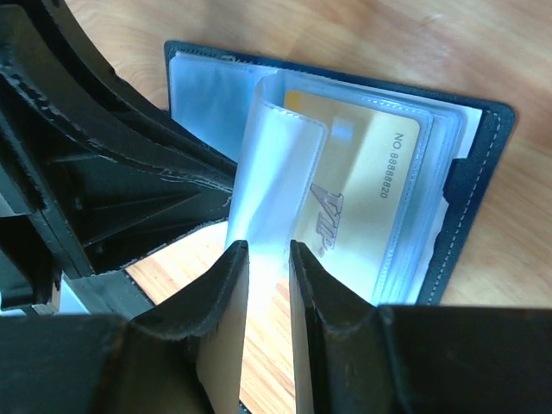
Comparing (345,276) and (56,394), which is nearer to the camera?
(56,394)

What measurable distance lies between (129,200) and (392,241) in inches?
4.04

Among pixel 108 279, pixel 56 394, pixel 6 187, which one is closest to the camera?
pixel 56 394

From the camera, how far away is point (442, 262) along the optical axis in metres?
0.140

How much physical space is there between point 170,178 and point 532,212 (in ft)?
0.404

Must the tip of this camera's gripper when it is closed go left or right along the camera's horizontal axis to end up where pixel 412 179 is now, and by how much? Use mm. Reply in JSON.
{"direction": "right", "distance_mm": 58}

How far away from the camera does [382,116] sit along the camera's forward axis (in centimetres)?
13.1

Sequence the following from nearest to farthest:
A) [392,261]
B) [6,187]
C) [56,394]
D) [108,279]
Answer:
[56,394] → [6,187] → [392,261] → [108,279]

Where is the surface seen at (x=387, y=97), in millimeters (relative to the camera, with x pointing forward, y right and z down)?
(130, 39, -38)

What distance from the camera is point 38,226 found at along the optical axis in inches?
4.52

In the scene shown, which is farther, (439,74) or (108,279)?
(108,279)

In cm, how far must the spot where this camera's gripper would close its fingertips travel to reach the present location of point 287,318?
8.2

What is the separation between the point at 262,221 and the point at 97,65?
0.267 ft

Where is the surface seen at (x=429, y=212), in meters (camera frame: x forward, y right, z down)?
(0.135, 0.056, 0.002)

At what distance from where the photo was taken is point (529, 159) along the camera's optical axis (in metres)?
0.116

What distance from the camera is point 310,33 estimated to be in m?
0.145

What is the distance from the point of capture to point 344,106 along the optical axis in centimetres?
13.9

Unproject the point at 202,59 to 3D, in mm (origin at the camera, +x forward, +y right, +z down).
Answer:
(178, -36, -71)

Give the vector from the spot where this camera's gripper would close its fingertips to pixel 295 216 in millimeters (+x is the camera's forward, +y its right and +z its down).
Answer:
(-3, 17, -14)

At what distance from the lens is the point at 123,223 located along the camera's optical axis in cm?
13.8

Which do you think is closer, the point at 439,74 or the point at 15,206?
the point at 15,206

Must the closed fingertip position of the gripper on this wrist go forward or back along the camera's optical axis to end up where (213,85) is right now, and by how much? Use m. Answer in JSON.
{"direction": "forward", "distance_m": 0.029}

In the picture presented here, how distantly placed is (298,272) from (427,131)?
0.065 metres

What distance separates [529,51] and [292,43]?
82 millimetres

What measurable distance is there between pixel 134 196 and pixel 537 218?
140 millimetres

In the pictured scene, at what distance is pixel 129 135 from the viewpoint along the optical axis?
4.64 inches

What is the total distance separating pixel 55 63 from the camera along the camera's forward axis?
0.094 metres
